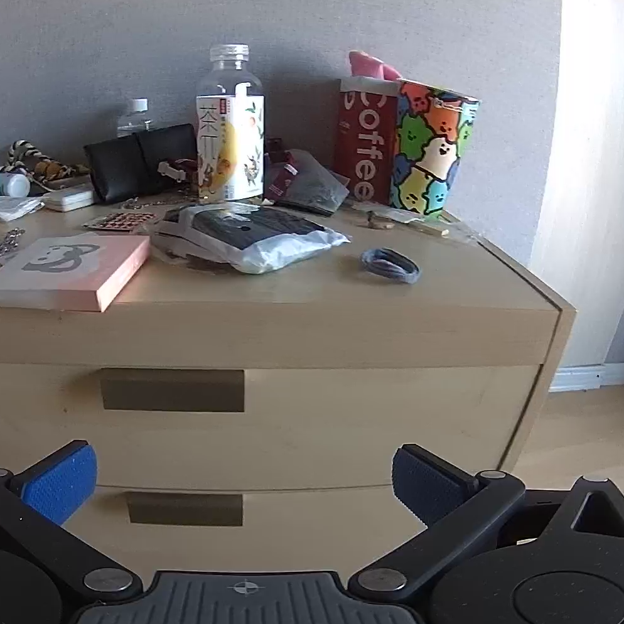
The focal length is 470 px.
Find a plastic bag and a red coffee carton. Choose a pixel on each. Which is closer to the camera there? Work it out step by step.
Plastic bag: at (247, 237), depth ≈ 30.6 cm
Red coffee carton: at (368, 104), depth ≈ 47.0 cm
Depths: 30.6 < 47.0
Closer to the camera: plastic bag
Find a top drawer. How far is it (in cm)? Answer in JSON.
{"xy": [306, 427], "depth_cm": 33.1}
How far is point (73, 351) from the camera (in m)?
0.30
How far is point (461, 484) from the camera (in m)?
0.09
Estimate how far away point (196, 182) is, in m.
0.53
